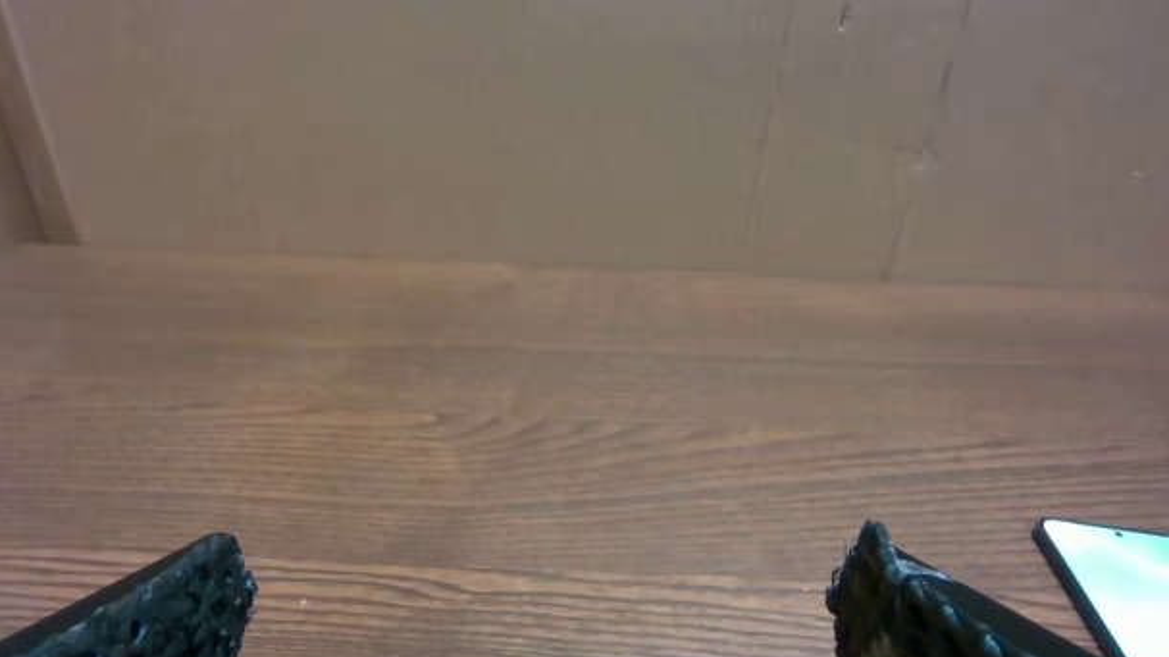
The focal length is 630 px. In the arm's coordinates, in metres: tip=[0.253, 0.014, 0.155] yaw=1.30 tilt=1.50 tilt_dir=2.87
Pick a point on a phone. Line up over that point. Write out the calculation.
Phone: at (1106, 559)
Going straight down, the gripper lands: below the picture
Offset right in the picture ~ 0.280 m
Offset up in the picture ~ 0.148 m
Picture right, in the arm's axes = (cos(yaw), sin(yaw)) = (cos(1.30), sin(1.30)) = (0.267, 0.964)
Picture up, in the arm's axes = (-sin(yaw), cos(yaw)) = (-0.964, 0.267)
Move = offset right * picture right + offset up * picture up = 0.280 * (0.267, 0.964) + 0.148 * (-0.964, 0.267) = (-0.068, 0.309) m
Target = tip + move = (0.253, 0.014) + (-0.068, 0.309) = (0.185, 0.323) m
Length of the move = sqrt((-0.068)**2 + 0.309**2) = 0.316 m
Already lined up (within 0.02 m)? 0.316 >= 0.02, so no
